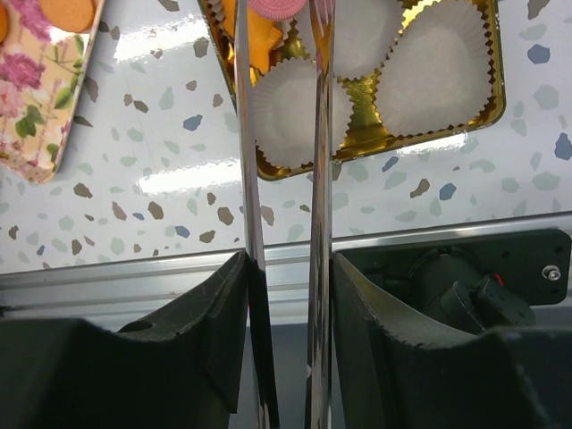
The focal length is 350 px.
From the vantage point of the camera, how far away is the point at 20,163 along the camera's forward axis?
33.2 cm

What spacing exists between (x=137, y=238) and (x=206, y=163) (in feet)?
0.38

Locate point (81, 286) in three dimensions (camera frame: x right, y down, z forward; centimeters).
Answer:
(-23.7, 7.5, 39.1)

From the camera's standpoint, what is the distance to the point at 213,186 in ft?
1.06

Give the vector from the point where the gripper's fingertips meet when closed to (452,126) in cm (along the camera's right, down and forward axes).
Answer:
(11.3, -8.3, 9.6)

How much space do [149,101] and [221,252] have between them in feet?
0.50

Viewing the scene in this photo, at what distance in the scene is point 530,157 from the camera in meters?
0.27

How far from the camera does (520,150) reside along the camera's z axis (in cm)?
27.2

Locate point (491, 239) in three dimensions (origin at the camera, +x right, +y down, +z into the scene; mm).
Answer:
(169, 17, 298)

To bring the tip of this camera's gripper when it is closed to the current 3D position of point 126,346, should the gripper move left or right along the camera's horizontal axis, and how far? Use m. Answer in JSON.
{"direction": "left", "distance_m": 0.019}

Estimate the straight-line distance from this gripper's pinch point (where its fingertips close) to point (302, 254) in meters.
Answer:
0.19

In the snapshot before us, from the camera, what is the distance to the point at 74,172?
0.34 m

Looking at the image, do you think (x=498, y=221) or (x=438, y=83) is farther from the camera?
(x=498, y=221)

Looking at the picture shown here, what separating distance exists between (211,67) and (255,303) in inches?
8.65

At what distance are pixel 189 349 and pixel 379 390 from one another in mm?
36

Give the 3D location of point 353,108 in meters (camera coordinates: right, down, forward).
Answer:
(0.044, -0.081, 0.255)

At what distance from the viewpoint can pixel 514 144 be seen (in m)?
0.27

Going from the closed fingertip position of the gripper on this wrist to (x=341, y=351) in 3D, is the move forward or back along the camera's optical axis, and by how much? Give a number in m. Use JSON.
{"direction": "back", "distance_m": 0.037}

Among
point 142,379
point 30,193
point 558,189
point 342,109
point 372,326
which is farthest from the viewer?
point 30,193

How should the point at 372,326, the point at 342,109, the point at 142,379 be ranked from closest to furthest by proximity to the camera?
1. the point at 142,379
2. the point at 372,326
3. the point at 342,109

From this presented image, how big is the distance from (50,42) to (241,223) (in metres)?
0.22

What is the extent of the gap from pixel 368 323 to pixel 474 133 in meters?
0.25

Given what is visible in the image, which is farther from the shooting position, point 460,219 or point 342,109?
point 460,219

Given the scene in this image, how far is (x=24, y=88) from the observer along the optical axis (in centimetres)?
30.7

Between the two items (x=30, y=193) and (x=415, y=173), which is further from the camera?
(x=30, y=193)

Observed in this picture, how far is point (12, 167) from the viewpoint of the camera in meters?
0.33

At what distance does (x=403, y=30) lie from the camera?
232 millimetres
